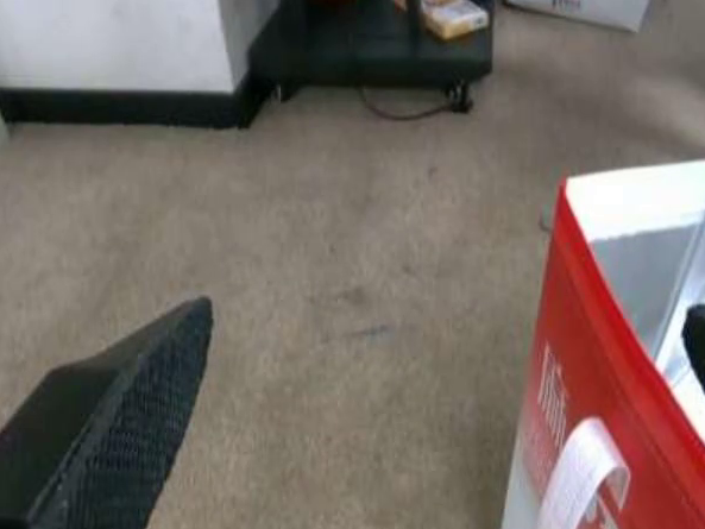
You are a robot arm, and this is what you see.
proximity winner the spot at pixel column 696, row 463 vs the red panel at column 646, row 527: spot at pixel column 696, row 463
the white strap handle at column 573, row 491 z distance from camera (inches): 7.7
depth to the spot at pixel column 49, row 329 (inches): 27.4
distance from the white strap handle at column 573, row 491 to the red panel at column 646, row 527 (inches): 1.2
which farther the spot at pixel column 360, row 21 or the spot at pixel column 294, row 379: spot at pixel column 360, row 21
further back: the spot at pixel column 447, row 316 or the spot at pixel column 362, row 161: spot at pixel column 362, row 161
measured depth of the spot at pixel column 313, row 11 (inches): 42.1
